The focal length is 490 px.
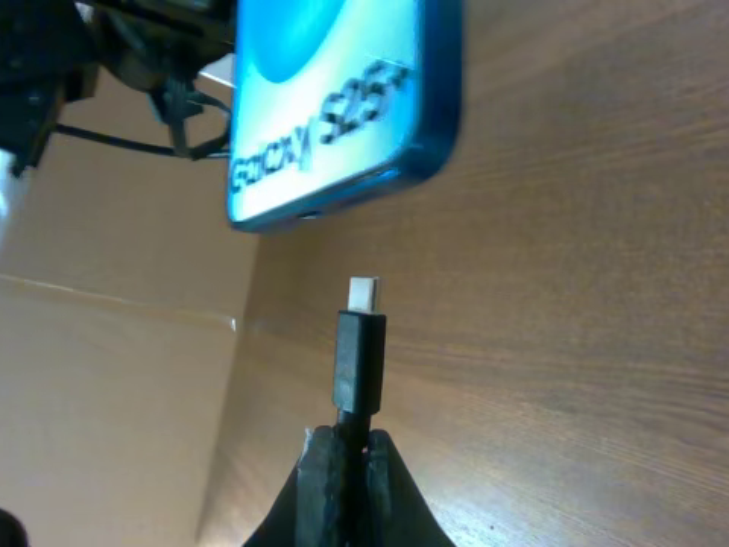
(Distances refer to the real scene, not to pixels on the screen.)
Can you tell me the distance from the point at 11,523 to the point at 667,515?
359mm

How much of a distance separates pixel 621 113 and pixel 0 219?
375 millimetres

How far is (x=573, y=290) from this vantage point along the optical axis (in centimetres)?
34.6

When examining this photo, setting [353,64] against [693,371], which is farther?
[693,371]

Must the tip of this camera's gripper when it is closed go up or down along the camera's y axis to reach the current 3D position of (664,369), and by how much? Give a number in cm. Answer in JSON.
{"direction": "down", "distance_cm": 2.1}

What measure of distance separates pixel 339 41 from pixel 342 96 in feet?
0.03

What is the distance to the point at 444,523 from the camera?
1.298 ft

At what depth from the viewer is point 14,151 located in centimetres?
19.7

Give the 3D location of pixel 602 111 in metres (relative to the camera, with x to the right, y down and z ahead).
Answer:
(0.174, -0.119, 0.360)

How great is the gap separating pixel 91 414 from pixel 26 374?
0.11 metres

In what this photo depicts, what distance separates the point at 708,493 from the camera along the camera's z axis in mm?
254

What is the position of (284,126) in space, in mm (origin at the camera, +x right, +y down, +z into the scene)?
(-16, -29, 97)

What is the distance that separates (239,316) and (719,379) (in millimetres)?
754

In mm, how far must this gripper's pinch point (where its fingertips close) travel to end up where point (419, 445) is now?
368

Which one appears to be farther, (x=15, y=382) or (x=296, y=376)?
(x=15, y=382)

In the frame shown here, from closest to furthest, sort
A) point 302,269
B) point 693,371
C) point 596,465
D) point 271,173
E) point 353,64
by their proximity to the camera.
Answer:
point 353,64 → point 271,173 → point 693,371 → point 596,465 → point 302,269

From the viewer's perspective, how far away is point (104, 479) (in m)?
0.79

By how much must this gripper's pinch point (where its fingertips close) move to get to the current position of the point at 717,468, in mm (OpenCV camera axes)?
(183, 66, 159)

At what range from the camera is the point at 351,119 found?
7.9 cm

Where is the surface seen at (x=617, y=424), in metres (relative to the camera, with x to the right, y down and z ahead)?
(0.154, 0.092, 0.300)

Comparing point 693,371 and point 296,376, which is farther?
point 296,376

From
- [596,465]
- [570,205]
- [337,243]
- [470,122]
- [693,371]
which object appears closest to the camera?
[693,371]

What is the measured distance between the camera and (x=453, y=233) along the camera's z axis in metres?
0.47

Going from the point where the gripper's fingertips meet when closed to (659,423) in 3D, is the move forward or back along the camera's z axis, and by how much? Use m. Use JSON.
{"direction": "forward", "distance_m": 0.186}

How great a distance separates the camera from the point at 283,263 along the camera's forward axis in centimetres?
79.5

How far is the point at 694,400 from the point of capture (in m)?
0.27

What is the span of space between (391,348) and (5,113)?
0.38m
